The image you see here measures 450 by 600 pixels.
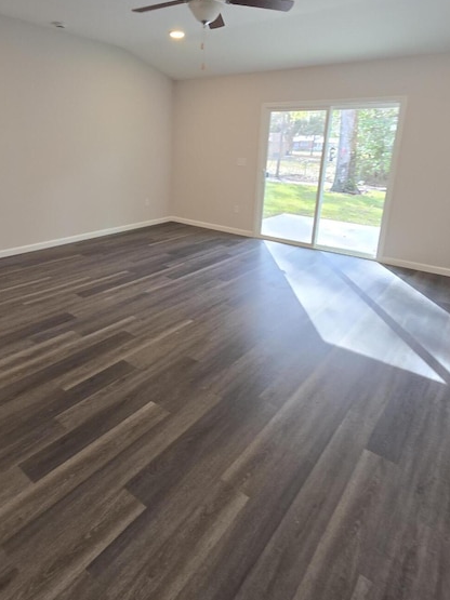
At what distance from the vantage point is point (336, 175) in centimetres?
541

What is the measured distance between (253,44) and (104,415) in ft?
15.6

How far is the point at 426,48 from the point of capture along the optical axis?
421cm

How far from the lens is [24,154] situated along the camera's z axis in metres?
4.37

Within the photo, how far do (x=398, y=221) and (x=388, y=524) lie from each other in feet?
13.5

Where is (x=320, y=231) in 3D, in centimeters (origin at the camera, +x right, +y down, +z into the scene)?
(142, -110, 584)

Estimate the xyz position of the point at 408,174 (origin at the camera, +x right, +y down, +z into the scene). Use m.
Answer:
(2.28, -1.64, 4.87)

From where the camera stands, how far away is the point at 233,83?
568 centimetres

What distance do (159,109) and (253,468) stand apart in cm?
600

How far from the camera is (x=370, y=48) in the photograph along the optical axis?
4329 millimetres

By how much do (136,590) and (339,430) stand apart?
132 cm

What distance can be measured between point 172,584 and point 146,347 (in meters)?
1.59

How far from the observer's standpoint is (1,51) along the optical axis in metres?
3.75

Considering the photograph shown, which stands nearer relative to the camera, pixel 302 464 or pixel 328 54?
pixel 302 464

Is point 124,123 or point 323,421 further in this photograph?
point 124,123

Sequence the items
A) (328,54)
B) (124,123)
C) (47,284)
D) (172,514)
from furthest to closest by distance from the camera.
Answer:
(124,123) → (328,54) → (47,284) → (172,514)

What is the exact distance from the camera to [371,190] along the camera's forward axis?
5.22 meters

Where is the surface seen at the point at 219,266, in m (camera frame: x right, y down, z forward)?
(-0.10, -0.47, 4.77)

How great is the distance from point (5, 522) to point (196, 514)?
0.79m

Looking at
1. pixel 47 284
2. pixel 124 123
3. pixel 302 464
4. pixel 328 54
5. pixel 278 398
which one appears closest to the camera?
pixel 302 464

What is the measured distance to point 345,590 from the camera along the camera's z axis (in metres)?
1.60

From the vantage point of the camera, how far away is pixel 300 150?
18.2 ft

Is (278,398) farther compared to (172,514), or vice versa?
(278,398)
